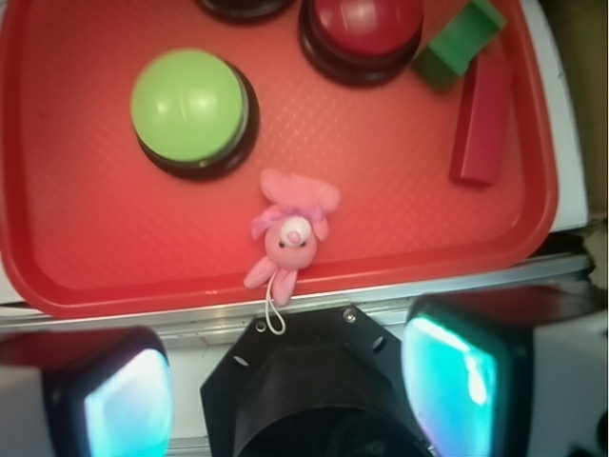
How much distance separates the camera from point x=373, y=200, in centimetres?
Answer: 22.6 cm.
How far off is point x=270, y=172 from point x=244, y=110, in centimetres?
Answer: Around 4.4 cm.
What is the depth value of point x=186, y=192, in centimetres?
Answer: Estimated at 22.5 cm.
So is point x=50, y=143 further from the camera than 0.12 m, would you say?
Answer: Yep.
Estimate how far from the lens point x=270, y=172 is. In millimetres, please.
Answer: Somewhere near 200 mm.
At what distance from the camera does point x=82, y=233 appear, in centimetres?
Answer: Approximately 22.5 cm.
